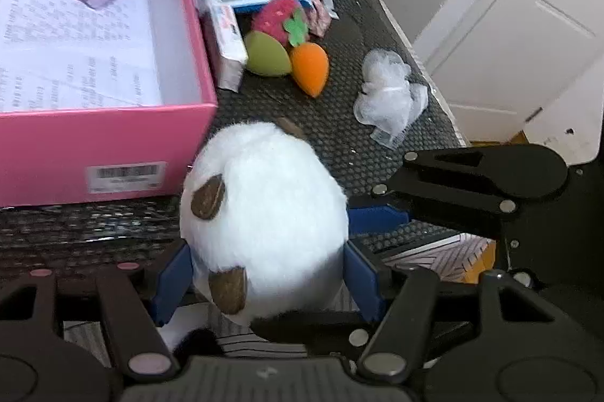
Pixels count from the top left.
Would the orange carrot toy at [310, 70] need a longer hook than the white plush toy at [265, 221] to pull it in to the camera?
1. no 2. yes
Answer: 2
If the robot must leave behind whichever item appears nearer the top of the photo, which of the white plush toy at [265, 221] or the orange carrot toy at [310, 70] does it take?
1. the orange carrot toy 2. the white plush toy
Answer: 2
